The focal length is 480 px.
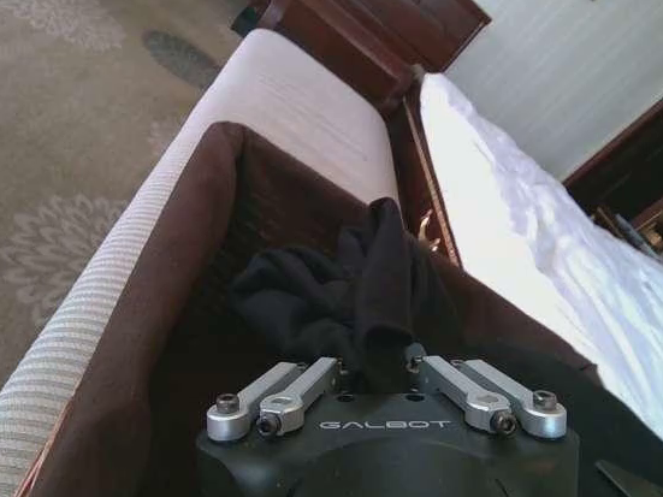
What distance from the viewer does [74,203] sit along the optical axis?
3.492 feet

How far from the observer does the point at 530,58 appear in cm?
325.2

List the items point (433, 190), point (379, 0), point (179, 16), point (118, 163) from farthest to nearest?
point (379, 0) → point (179, 16) → point (118, 163) → point (433, 190)

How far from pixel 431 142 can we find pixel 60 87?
999 millimetres

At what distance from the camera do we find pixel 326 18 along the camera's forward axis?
132.2cm

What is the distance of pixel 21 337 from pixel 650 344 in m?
1.119

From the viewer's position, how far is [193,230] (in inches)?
9.04

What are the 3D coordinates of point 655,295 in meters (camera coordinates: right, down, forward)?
(1.075, 0.156, 1.539)

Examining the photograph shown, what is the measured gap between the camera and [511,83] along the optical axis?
11.012 ft

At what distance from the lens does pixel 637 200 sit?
359.6 cm

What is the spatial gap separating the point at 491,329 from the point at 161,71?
162.3 centimetres

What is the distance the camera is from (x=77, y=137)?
1.206m

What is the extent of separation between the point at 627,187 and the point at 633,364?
3476mm

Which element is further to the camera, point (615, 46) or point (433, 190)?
point (615, 46)

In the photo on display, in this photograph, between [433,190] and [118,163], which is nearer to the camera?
[433,190]

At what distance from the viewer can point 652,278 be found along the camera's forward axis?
5.504 feet

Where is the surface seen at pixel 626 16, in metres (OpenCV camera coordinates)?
(1.964, -1.549, 3.073)
